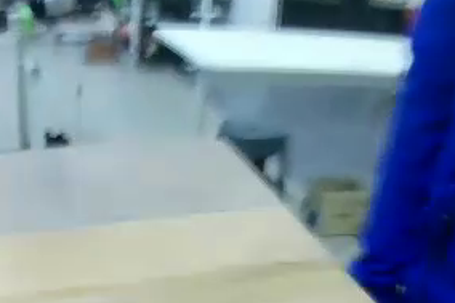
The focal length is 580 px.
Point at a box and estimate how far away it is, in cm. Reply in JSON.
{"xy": [335, 206], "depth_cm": 262.1}
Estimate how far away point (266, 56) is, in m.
1.802
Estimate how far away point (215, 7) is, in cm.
512.3
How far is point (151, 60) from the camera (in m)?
4.857
